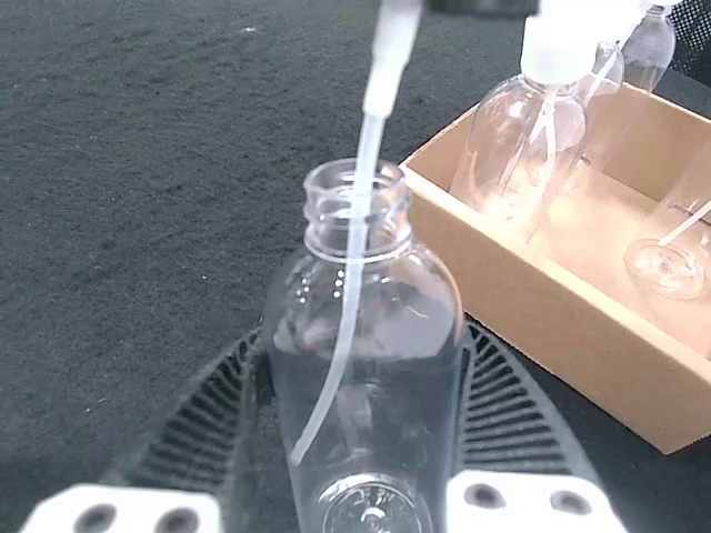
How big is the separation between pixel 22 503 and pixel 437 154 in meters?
0.21

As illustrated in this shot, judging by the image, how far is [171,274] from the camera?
0.769 ft

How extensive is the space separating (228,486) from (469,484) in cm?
4.2

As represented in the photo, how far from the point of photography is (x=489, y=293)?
0.725ft

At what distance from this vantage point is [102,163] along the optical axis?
275mm

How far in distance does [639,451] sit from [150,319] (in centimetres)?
20.8

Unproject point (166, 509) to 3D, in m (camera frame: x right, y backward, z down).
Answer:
(-0.028, -0.078, 0.038)

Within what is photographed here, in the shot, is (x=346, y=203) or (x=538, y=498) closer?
(x=538, y=498)

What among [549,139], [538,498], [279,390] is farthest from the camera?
[549,139]

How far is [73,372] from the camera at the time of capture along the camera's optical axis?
0.670 ft

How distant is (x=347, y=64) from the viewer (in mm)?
345

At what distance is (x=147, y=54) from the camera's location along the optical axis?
0.34 meters

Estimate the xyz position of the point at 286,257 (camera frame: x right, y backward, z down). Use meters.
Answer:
(-0.030, -0.244, -0.002)

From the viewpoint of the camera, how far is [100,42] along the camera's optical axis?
344 mm

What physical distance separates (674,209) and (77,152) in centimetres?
32.5

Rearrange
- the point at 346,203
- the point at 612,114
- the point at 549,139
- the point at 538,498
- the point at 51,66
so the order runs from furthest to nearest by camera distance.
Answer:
the point at 51,66 > the point at 612,114 > the point at 549,139 > the point at 346,203 > the point at 538,498

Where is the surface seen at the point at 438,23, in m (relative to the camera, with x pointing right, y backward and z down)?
(0.068, -0.385, -0.181)

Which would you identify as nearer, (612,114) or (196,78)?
(612,114)

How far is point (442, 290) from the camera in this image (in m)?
0.12

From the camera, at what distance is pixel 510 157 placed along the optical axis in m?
0.19

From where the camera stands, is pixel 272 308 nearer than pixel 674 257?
Yes

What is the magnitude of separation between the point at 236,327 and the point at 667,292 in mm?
202

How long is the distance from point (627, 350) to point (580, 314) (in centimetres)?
2.0
